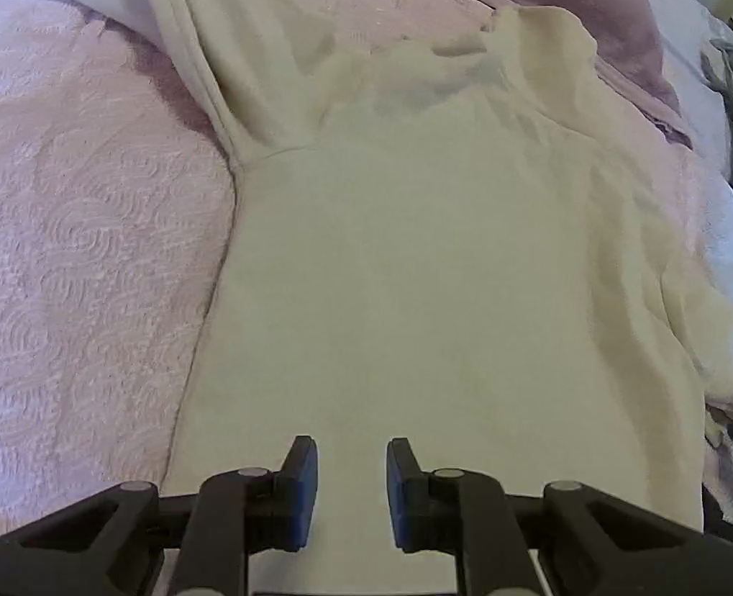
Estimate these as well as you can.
Not the pixel distance, the real one: how far is the spot at x=160, y=42 from the spot at x=244, y=196?
12.2 centimeters
Please give distance of the spot at x=467, y=197 from the spot at x=698, y=263.
28.6 centimeters
What's the depth of the spot at x=229, y=519 in this frame?
8.2 centimeters
What's the camera depth reading for the spot at x=321, y=147?
29.6 centimeters
Now determine: the spot at x=285, y=137 or the spot at x=698, y=263, which is farther from the camera?
The spot at x=698, y=263
When you look at this picture and think about how far things are from the camera, which would you say is nearer, the spot at x=467, y=197 or the spot at x=160, y=42?
The spot at x=160, y=42
What's the camera's distance to the spot at x=244, y=196?
26.1 centimeters
